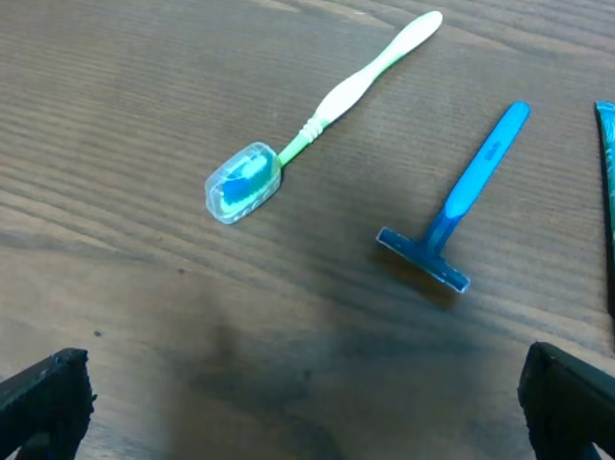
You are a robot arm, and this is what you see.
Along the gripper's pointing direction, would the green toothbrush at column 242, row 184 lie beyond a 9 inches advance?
No.
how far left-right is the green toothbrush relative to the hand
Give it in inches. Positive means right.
-0.9
